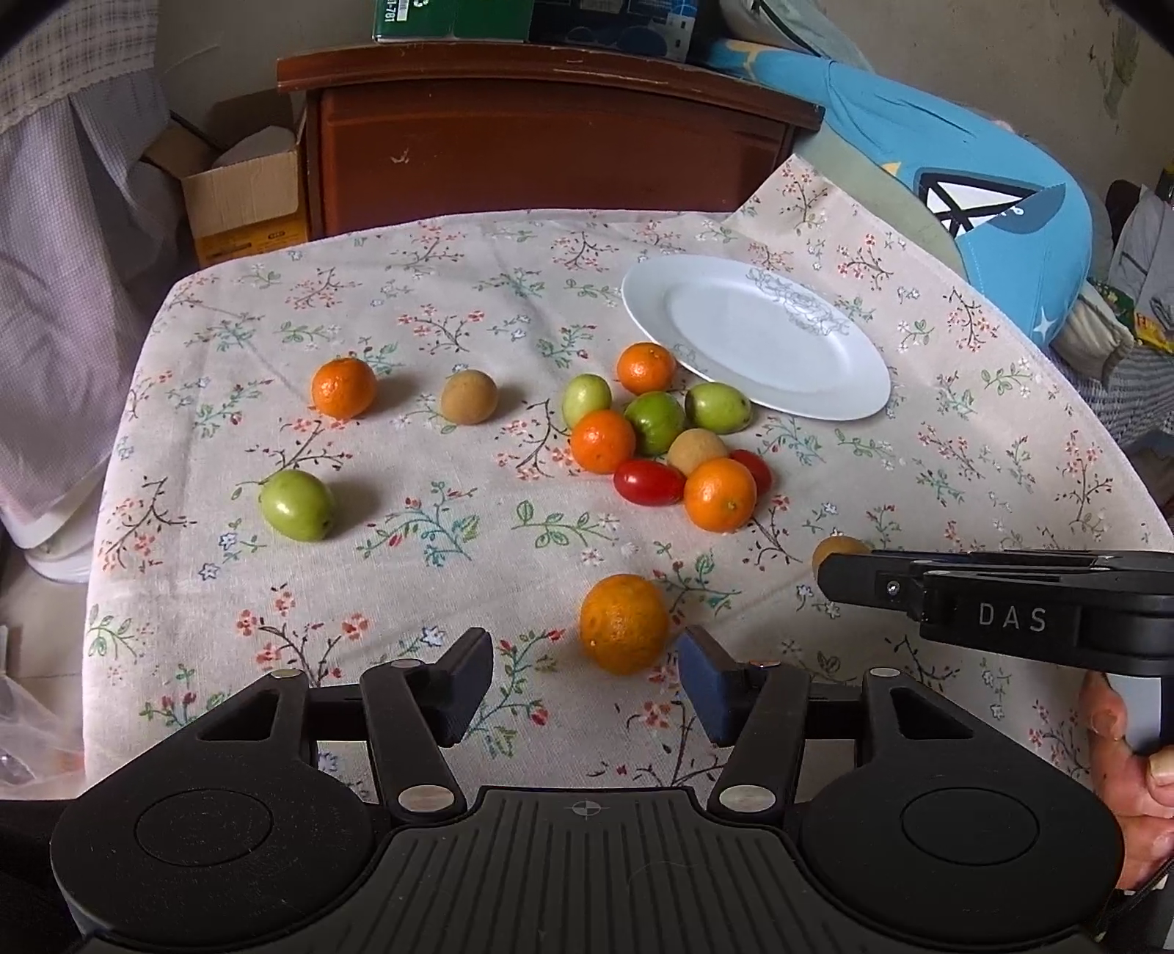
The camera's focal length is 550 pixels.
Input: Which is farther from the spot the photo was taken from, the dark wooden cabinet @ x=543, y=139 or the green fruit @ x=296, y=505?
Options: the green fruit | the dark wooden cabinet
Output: the dark wooden cabinet
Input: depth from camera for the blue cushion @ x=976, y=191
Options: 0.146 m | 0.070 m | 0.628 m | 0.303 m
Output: 0.303 m
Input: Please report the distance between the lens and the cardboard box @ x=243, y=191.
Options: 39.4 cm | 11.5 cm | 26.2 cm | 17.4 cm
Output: 39.4 cm
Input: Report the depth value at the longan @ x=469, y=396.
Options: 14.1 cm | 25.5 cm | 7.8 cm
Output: 25.5 cm
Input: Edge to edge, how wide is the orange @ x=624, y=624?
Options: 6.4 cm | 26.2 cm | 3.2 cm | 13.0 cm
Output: 3.2 cm
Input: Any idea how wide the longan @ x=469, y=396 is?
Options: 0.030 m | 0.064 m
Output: 0.030 m
